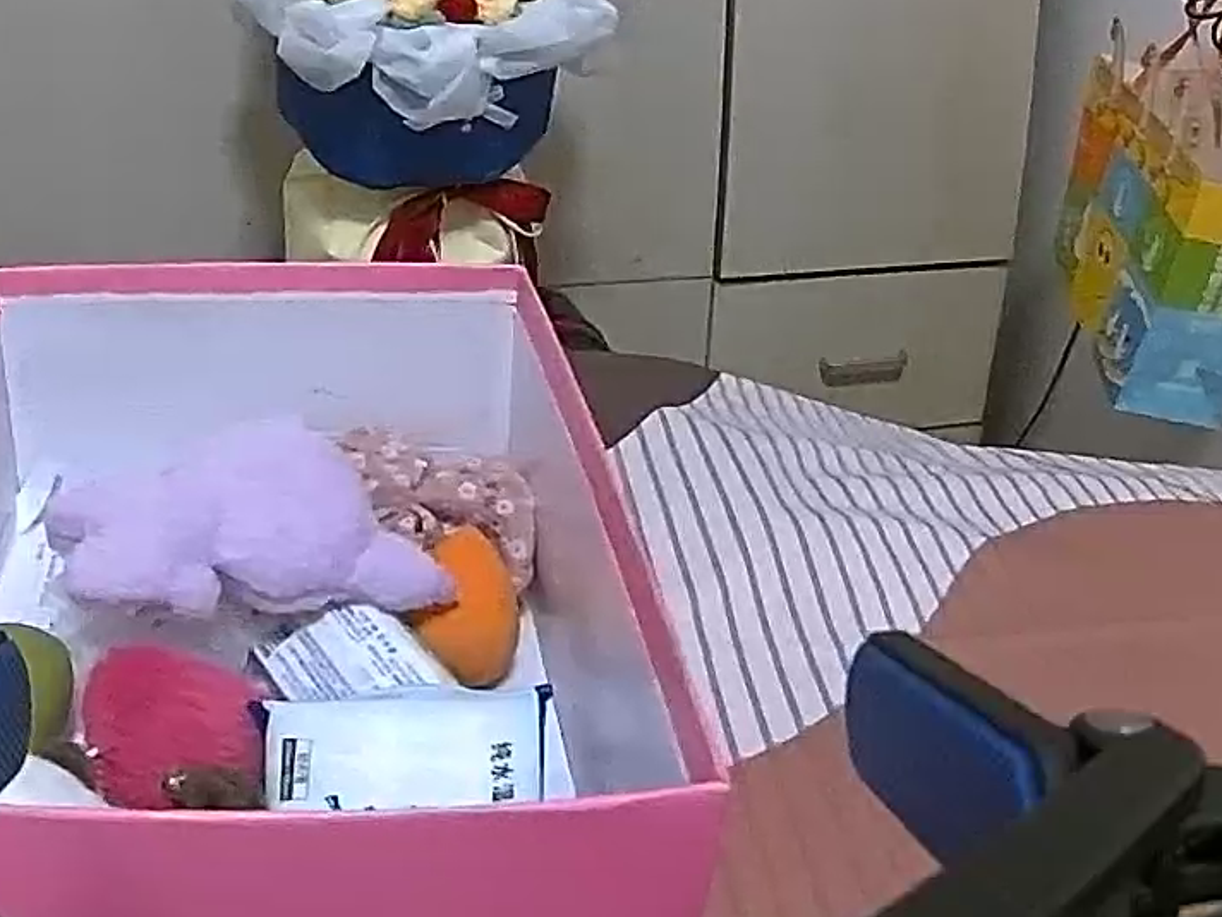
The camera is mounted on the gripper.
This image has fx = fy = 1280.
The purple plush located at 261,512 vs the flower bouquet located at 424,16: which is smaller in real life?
purple plush
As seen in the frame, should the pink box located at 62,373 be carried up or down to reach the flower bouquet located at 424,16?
up
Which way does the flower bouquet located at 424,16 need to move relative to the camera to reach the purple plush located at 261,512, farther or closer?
closer
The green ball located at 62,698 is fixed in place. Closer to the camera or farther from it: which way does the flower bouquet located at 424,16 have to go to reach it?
closer
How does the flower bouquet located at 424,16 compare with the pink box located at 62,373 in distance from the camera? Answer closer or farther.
farther
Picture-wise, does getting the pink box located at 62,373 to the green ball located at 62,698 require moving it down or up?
down
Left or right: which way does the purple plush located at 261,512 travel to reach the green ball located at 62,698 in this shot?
left
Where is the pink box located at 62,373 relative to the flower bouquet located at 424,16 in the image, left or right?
left
